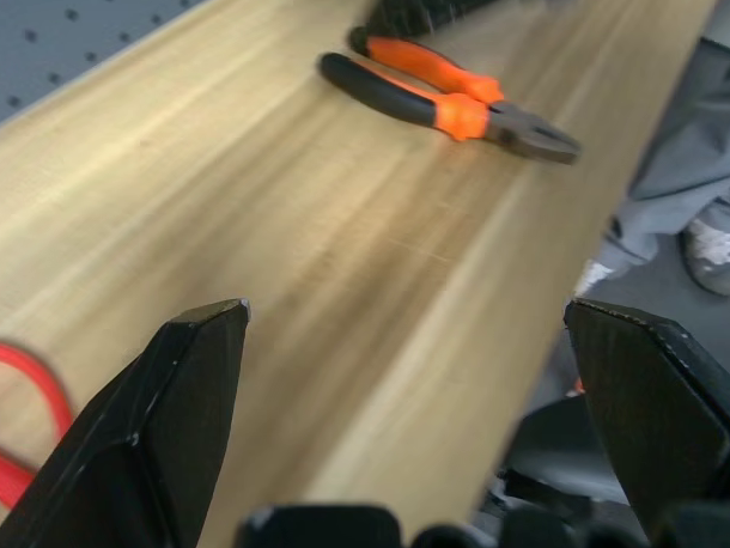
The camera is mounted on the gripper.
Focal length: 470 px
> Of the surface at [431, 132] and the table seen at [226, 224], which has the smaller depth?
table seen at [226, 224]
> Give me the range from the camera to the surface at [530, 300]. (Unit: millimeters) Number only.
214
> I'm trying to figure out if the surface at [180, 517] or the surface at [347, 345] is closer to the camera. Which?
surface at [180, 517]
> Estimate depth: the surface at [170, 199]. (Unit: millimeters) Number only.
227
> What's the distance between the surface at [170, 199] and the surface at [530, 300]? (Unit: millimeters) Number only.
176
> What is the distance between the camera and the surface at [115, 353]? (Unit: millimeters) Number only.
187
